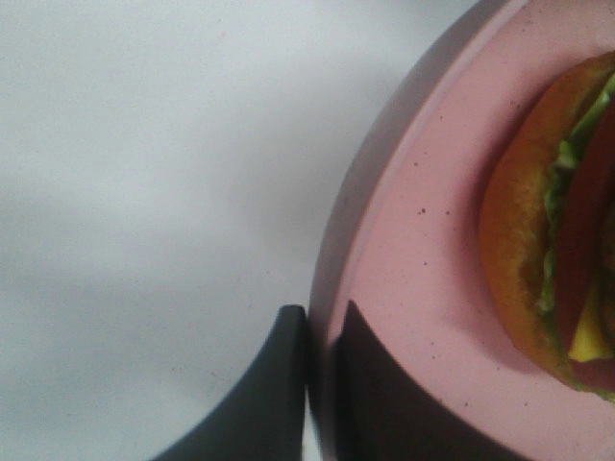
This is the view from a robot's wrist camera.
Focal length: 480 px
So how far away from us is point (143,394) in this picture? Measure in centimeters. about 24.0 cm
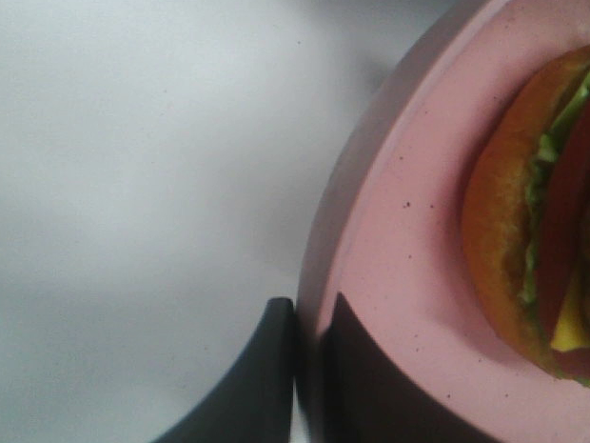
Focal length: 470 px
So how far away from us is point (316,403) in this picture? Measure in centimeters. about 9.9 cm
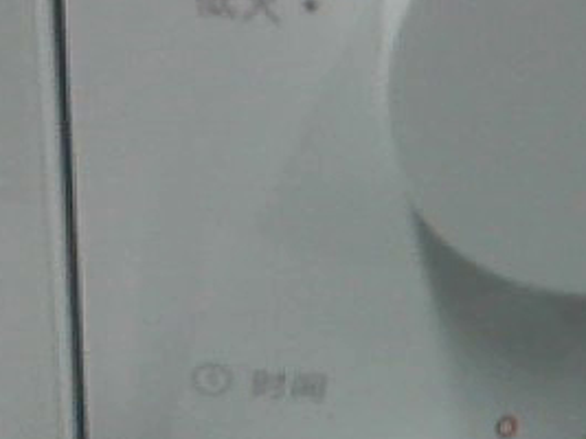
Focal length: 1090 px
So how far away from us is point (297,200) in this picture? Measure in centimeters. about 11.0 cm
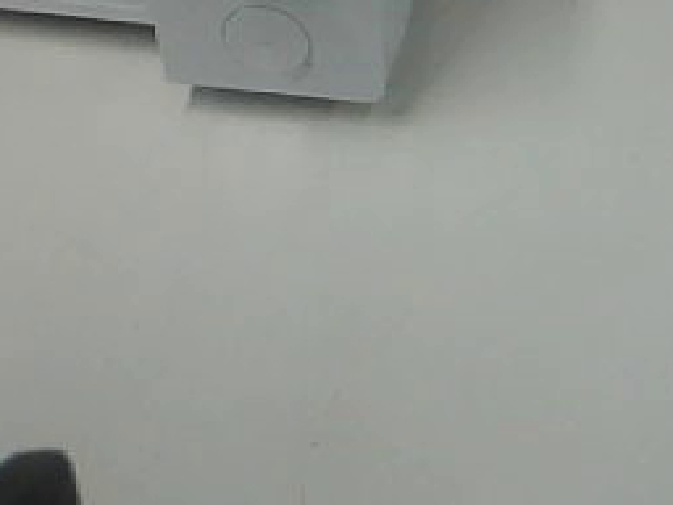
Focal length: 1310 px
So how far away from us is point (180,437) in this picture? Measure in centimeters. about 45.2 cm
